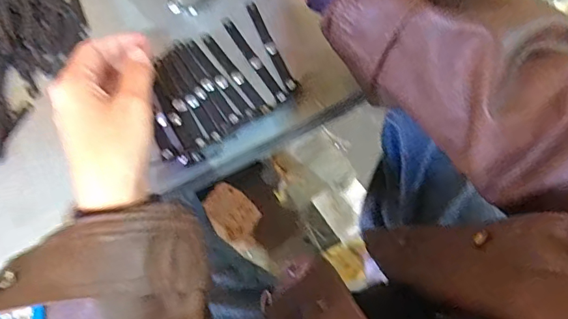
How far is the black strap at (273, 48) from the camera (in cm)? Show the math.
Edge pixels: (248, 4), (295, 91)
Physical size ≈ 8.2 cm
Size in the image = √((295 - 248)² + (91 - 4)²) = 99 px
Focal length ≈ 480 px
Distance from the camera = focal length · physical size / size in the image = 480 · 8.2 / 99 = 39.8 cm
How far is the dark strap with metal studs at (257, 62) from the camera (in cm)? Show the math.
Edge pixels: (224, 21), (283, 100)
Physical size ≈ 8.1 cm
Size in the image = √((283 - 224)² + (100 - 21)²) = 99 px
Distance from the camera = focal length · physical size / size in the image = 480 · 8.1 / 99 = 39.3 cm
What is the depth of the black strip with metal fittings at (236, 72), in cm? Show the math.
Edge pixels: (203, 37), (266, 111)
Physical size ≈ 7.9 cm
Size in the image = √((266 - 203)² + (111 - 37)²) = 97 px
Distance from the camera = focal length · physical size / size in the image = 480 · 7.9 / 97 = 39.1 cm
